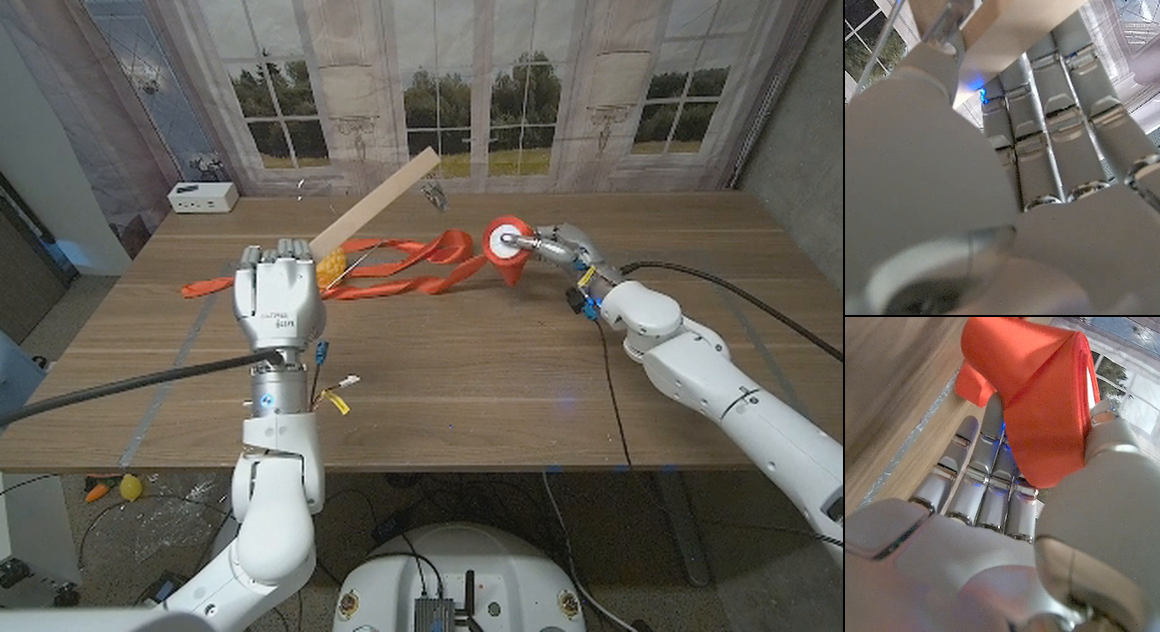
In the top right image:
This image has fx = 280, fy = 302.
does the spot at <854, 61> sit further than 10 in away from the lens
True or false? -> true
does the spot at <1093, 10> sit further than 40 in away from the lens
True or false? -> false
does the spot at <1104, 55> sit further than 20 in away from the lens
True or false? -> true
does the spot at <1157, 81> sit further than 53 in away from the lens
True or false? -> false
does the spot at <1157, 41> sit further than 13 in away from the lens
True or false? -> true
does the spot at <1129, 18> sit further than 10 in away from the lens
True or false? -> true
